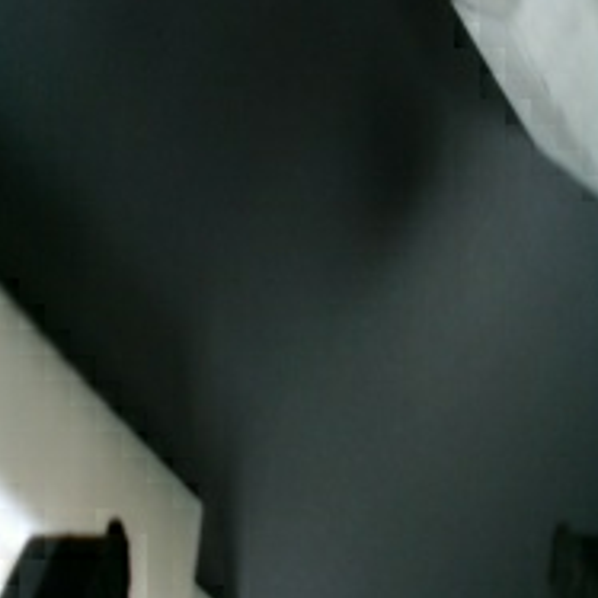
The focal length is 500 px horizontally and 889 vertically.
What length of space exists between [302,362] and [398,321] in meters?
0.026

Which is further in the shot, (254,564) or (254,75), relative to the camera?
(254,564)

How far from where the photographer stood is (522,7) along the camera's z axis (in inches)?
3.35

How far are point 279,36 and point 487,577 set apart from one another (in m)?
0.105

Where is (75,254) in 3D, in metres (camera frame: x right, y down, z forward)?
(-0.053, -0.006, 0.121)

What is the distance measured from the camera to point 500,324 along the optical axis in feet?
0.431

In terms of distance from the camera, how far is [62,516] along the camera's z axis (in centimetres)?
11.2

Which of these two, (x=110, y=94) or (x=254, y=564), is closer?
(x=110, y=94)

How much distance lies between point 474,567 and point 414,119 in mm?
78

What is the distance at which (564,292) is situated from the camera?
13.0 cm

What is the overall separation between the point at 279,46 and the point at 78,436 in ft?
0.232

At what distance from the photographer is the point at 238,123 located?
0.117 m

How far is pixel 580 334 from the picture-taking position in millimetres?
133

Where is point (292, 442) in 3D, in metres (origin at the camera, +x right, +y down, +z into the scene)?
(-0.002, 0.022, 0.135)

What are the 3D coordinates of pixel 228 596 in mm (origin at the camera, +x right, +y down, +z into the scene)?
(-20, 48, 144)

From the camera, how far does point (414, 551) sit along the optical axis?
14.5 cm

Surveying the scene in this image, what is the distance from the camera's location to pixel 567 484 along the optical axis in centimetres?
14.3

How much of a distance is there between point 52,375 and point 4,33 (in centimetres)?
4.5

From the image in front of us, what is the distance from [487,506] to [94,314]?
11.0 cm

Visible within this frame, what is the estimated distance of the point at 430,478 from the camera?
0.460 feet

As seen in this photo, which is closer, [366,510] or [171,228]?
[171,228]
